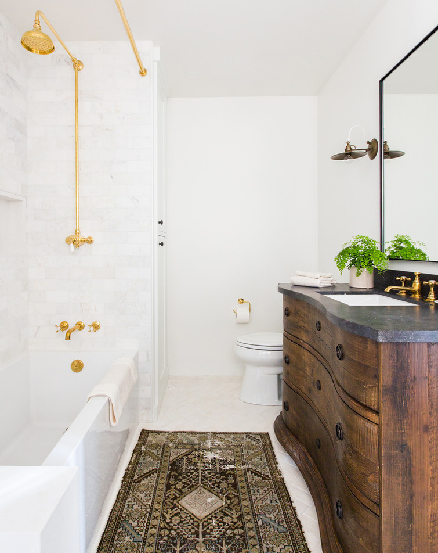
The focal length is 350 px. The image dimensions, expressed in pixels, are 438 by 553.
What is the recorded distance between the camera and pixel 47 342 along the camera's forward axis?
2.35 meters

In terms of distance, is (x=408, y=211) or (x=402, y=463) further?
(x=408, y=211)

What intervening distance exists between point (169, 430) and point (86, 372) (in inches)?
25.9

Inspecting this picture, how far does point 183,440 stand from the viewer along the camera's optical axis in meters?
2.12

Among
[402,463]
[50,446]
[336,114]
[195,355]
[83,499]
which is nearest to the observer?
[402,463]

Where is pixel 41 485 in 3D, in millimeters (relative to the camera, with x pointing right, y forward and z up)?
(-481, 948, -566)

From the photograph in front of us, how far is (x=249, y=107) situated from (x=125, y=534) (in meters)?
3.13

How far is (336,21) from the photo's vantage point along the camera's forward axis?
2.12 meters

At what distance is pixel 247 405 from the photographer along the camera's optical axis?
2622 millimetres

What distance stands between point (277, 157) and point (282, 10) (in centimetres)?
125

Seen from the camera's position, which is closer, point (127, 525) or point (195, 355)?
point (127, 525)

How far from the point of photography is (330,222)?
9.56 ft

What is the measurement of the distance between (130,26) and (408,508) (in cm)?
271

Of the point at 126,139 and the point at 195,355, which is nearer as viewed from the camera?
the point at 126,139

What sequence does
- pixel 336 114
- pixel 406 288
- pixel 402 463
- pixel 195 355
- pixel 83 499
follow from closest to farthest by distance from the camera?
pixel 402 463
pixel 83 499
pixel 406 288
pixel 336 114
pixel 195 355

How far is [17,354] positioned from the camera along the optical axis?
220cm

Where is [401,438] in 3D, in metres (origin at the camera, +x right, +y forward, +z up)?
(0.50, 0.97, -0.45)

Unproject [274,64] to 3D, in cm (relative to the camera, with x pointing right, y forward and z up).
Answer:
(41, 259, 156)

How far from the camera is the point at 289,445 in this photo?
1.88 metres

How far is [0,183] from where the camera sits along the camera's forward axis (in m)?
1.99

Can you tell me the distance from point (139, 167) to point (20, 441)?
1813mm

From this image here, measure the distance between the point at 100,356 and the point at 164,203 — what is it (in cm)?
133

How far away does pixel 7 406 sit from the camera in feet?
6.52
